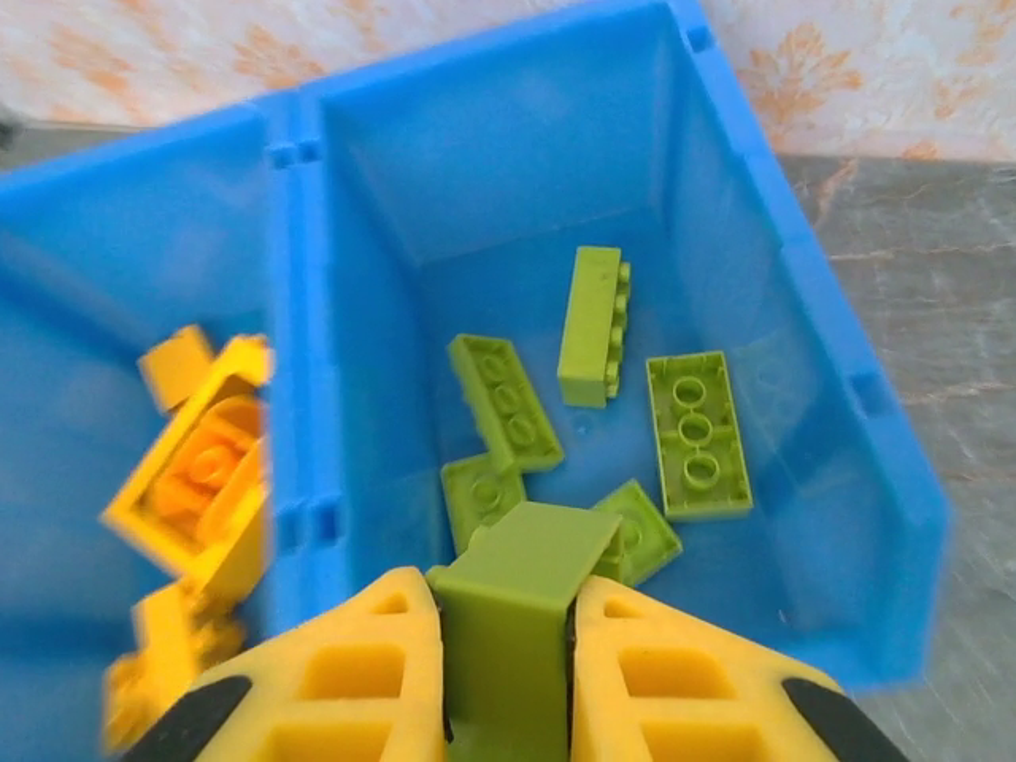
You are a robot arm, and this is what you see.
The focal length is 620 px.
1. I'd like the real length of the small green brick @ x=510, y=416, please.
A: 4.5 centimeters
B: 14.2 centimeters
C: 6.6 centimeters
D: 9.7 centimeters
C
2. How far off is the small green brick @ x=510, y=416 from whoever took this picture?
A: 5.6 centimeters
B: 56.6 centimeters
C: 26.1 centimeters
D: 12.0 centimeters
C
3. Tell me how wide the small green brick @ x=510, y=416 is.
A: 2.9 centimeters
B: 1.6 centimeters
A
